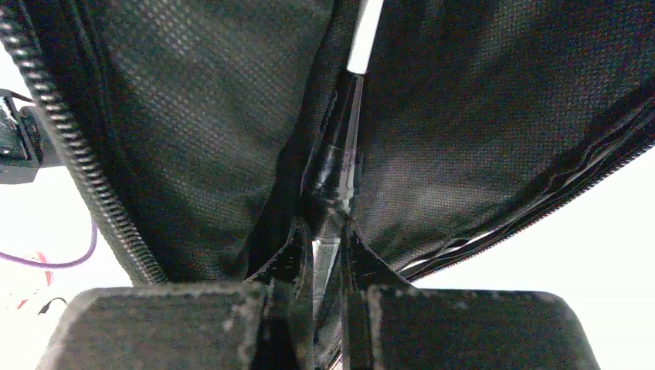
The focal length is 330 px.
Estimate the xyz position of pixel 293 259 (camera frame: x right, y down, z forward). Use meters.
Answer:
(-0.011, 0.021, 0.095)

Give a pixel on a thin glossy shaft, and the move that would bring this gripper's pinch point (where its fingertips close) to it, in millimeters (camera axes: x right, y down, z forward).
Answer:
(363, 31), offset (11, -68, -42)

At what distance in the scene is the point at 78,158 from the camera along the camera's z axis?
84mm

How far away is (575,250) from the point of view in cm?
14.6

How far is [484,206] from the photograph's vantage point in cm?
15.0

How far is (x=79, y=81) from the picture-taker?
82 mm

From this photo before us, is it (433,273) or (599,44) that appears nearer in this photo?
(599,44)

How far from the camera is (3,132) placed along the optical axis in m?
0.284

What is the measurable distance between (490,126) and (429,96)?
0.028m

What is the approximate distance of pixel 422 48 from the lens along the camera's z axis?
135 millimetres

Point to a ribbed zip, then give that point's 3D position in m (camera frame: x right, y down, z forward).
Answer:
(69, 154), at (-0.066, -0.008, 0.083)

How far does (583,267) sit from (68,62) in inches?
7.81

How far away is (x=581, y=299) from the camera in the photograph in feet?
0.488

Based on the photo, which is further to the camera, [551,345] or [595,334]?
[595,334]

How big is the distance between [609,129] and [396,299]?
141 millimetres

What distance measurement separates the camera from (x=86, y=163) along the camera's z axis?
8.6 cm

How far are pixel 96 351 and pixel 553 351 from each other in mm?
41

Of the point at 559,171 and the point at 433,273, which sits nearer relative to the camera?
the point at 559,171

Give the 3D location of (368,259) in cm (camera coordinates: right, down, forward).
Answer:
(1.1, 2.1, 9.4)
